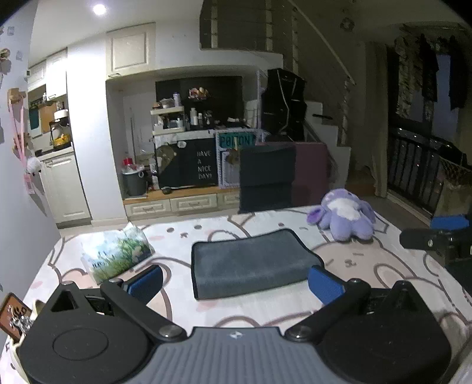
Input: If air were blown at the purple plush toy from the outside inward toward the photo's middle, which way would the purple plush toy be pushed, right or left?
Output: left
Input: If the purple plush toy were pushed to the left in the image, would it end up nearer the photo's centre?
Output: yes
